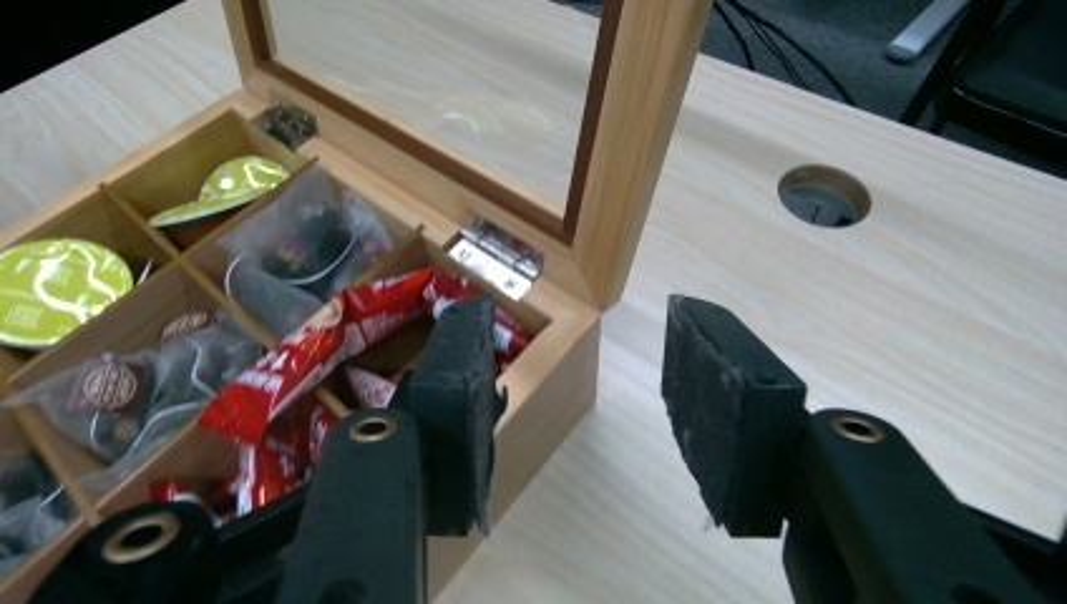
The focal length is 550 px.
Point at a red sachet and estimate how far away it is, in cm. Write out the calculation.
Location: (376, 308)
Edge pixels: (214, 432), (425, 269)
Size in the image = sqrt((425 - 214)^2 + (432 - 269)^2) = 267 px
Actual size ≈ 8.6 cm
Depth = focal length * actual size / size in the image = 550 * 8.6 / 267 = 17.7 cm
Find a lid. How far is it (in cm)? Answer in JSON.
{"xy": [524, 91], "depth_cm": 38.1}
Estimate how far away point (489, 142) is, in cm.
35.3
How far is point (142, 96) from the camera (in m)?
0.411
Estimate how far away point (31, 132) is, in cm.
39.5
